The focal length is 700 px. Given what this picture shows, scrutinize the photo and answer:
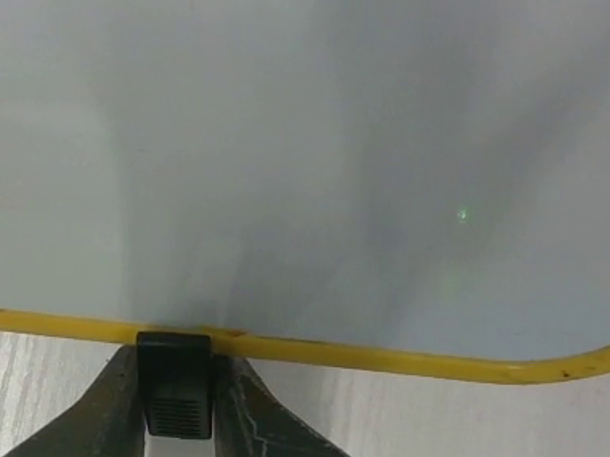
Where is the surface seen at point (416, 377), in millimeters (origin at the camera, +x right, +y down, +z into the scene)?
(24, 33, 158)

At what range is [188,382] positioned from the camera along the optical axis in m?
0.134

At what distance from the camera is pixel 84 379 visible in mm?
150

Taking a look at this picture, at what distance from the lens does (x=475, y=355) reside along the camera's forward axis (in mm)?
154

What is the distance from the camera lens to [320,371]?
15.6 cm

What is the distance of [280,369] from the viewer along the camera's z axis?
0.155 metres

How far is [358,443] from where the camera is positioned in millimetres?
155

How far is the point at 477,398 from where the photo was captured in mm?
160

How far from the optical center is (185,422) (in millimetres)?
141

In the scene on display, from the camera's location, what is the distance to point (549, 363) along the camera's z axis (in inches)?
6.24
